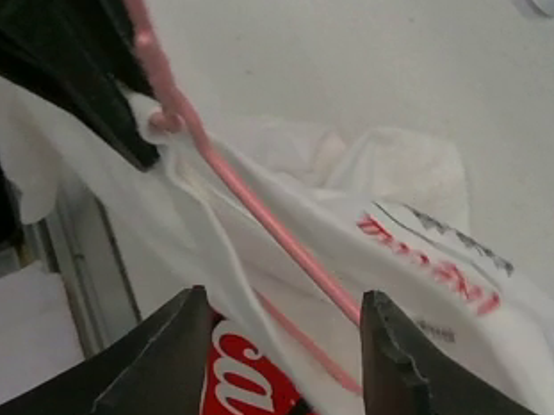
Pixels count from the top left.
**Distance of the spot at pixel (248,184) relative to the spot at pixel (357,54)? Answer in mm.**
355 millimetres.

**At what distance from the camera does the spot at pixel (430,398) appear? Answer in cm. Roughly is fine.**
8 centimetres.

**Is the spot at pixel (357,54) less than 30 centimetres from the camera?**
Nope.

